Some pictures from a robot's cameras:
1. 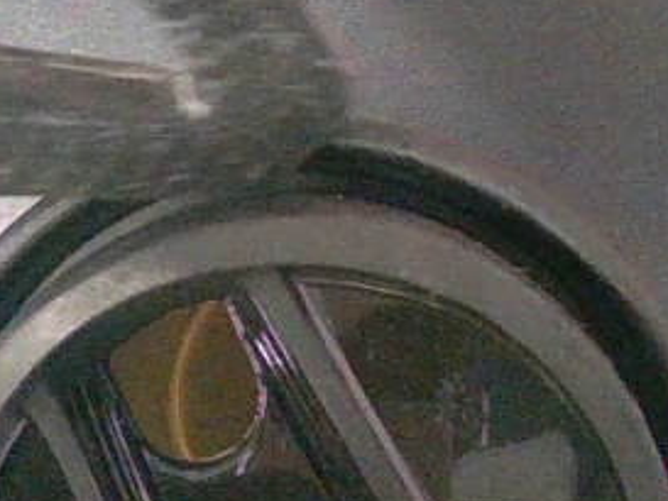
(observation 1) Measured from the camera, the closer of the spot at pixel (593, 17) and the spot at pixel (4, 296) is the spot at pixel (4, 296).
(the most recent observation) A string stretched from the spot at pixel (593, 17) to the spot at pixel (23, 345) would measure 0.157 m.
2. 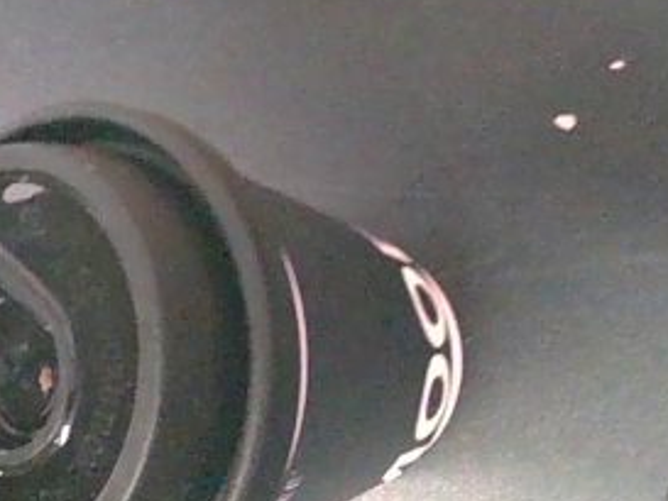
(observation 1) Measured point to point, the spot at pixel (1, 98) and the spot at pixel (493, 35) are 0.147 m apart.
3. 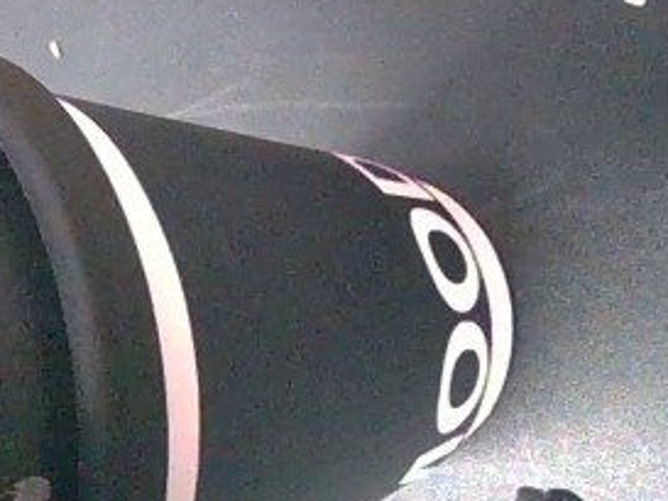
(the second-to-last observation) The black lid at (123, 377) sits 0.137 m from the camera.
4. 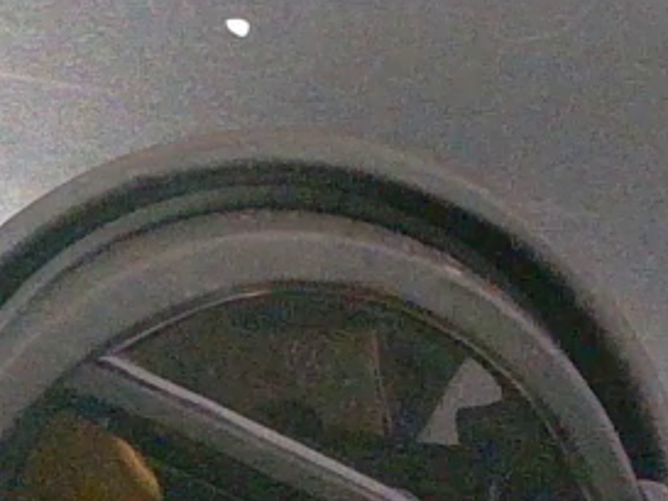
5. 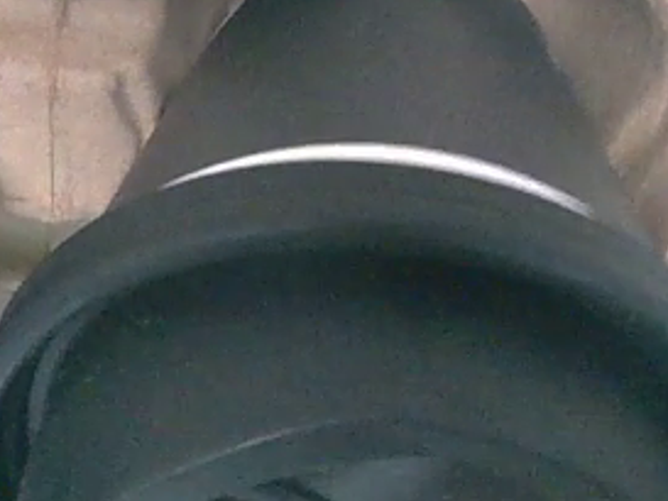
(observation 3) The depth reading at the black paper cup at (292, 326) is 0.121 m.
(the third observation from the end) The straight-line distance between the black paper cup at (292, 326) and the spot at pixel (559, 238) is 0.076 m.
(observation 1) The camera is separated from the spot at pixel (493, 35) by 0.205 m.
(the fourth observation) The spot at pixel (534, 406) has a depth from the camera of 0.091 m.
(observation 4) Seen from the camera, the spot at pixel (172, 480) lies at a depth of 0.089 m.
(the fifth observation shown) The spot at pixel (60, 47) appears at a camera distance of 0.166 m.
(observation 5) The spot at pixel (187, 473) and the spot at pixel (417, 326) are 0.024 m apart.
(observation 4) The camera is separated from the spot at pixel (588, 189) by 0.217 m.
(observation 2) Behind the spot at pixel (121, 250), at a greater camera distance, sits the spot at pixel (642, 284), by 0.084 m.
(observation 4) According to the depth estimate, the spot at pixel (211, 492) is 0.089 m from the camera.
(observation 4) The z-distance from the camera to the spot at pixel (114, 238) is 0.095 m.
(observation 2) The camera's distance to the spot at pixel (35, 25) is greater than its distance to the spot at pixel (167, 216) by 0.186 m.
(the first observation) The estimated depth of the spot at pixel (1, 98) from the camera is 0.076 m.
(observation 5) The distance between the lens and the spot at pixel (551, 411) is 0.087 m.
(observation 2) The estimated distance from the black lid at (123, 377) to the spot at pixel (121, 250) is 0.018 m.
